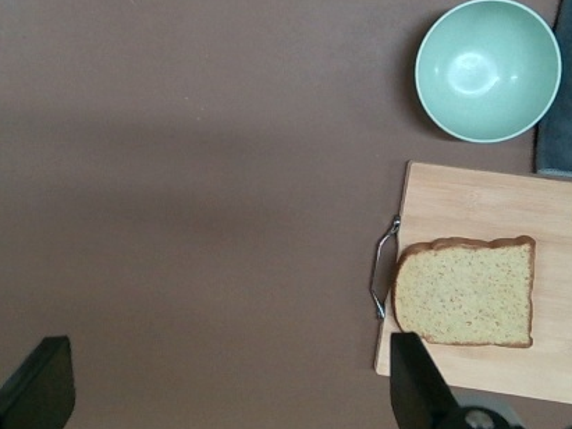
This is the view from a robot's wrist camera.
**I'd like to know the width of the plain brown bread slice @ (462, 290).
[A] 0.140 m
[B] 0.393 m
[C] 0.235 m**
A

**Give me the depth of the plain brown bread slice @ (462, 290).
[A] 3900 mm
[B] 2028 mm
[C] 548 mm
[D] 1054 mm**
C

